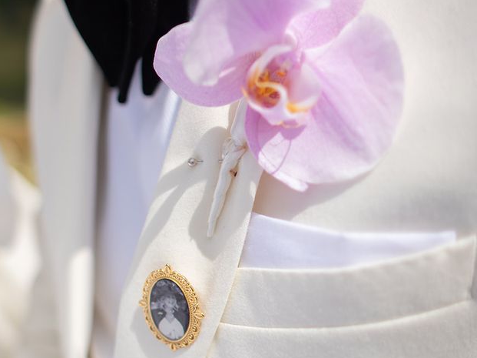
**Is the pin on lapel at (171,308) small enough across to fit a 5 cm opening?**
yep

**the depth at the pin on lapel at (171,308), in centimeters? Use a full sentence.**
The pin on lapel at (171,308) sits 36.4 cm from the camera.

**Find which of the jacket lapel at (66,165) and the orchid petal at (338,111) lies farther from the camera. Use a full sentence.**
Of the jacket lapel at (66,165) and the orchid petal at (338,111), the one sitting further away is the jacket lapel.

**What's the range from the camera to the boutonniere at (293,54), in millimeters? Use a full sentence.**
The camera sees the boutonniere at (293,54) at a depth of 326 mm.

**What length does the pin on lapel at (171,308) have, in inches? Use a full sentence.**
In real life, the pin on lapel at (171,308) is about 1.2 in long.

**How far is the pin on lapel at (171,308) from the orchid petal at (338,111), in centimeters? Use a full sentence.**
The 3D distance between the pin on lapel at (171,308) and the orchid petal at (338,111) comes to 9.5 cm.

